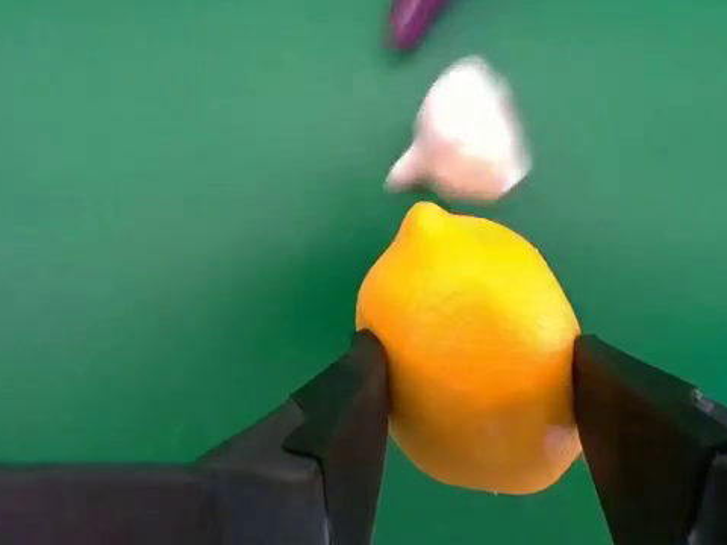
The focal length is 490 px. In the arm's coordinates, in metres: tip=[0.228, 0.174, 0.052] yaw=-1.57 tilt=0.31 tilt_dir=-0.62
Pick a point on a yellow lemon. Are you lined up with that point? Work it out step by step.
Yellow lemon: pixel (468, 348)
Spot straight below the gripper: (475, 362)
Gap right in the image ~ -0.005 m
Gap up in the image ~ 0.007 m
Image right, in the arm's axes = (cos(yaw), sin(yaw)) = (cos(-1.57), sin(-1.57)) = (0.001, -1.000)
Image up, in the arm's axes = (-sin(yaw), cos(yaw)) = (1.000, 0.001)
Move = gap right * image right + gap up * image up = -0.005 * (0.001, -1.000) + 0.007 * (1.000, 0.001) = (0.007, 0.005) m
Target = tip + move = (0.228, 0.174) + (0.007, 0.005) = (0.235, 0.179) m
Distance to move = sqrt(0.007**2 + 0.005**2) = 0.009 m
Lined up (within 0.02 m)? 0.009 < 0.02, so yes
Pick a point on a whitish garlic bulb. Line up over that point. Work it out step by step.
Whitish garlic bulb: pixel (462, 129)
Spot straight below the gripper: (475, 362)
Gap right in the image ~ 0.003 m
Gap up in the image ~ 0.056 m
Image right, in the arm's axes = (cos(yaw), sin(yaw)) = (cos(-1.57), sin(-1.57)) = (0.001, -1.000)
Image up, in the arm's axes = (-sin(yaw), cos(yaw)) = (1.000, 0.001)
Move = gap right * image right + gap up * image up = 0.003 * (0.001, -1.000) + 0.056 * (1.000, 0.001) = (0.056, -0.003) m
Target = tip + move = (0.228, 0.174) + (0.056, -0.003) = (0.284, 0.171) m
Distance to move = sqrt(0.056**2 + (-0.003)**2) = 0.056 m
Lined up before moving (within 0.02 m)? 0.056 >= 0.02, so no
